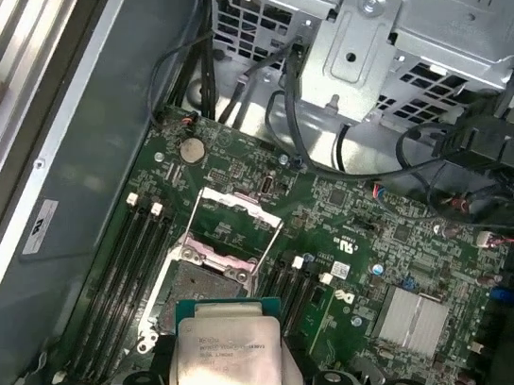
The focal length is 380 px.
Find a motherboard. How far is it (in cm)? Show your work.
Pixel: (383, 291)
Endpoints: (104, 233), (475, 378)
Size in the image = √((475 - 104)² + (378 - 233)²) = 398 px
Physical size ≈ 31.2 cm
Distance from the camera = focal length · physical size / size in the image = 380 · 31.2 / 398 = 29.8 cm
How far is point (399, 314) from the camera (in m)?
0.284
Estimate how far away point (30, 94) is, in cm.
33.4
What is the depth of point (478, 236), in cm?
29.8
